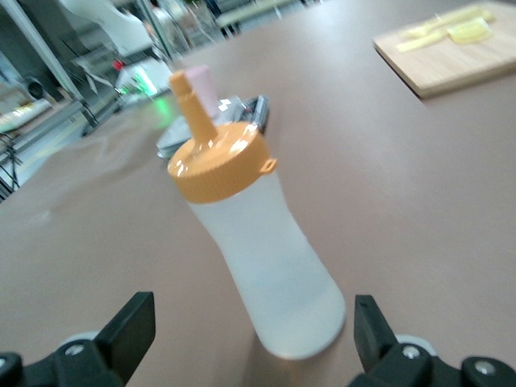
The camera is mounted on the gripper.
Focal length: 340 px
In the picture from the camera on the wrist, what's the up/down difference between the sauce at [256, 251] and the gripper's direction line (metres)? 0.014 metres up
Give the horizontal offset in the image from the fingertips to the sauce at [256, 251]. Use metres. 0.002 metres left
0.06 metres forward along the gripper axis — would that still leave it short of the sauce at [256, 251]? No
